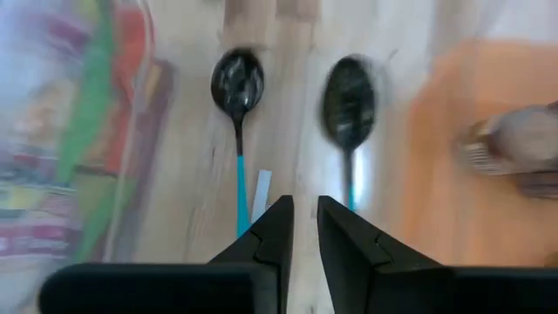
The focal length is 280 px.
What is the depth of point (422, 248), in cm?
21.3
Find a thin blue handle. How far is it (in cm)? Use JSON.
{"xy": [242, 217], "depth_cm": 22.1}
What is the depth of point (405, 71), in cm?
23.2
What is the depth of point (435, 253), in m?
0.212
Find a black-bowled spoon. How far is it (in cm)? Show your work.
Location: (350, 94)
Edges: (327, 133), (369, 133)
Apparent size = 369 - 327 = 42 px
True size ≈ 3.1 cm
Depth = focal length · true size / apparent size = 280 · 3.1 / 42 = 20.7 cm
